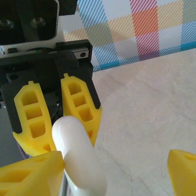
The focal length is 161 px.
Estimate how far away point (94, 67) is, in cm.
71.4
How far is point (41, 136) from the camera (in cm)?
11.0
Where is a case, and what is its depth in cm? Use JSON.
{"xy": [78, 159], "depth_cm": 9.4}
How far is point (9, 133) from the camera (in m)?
0.548
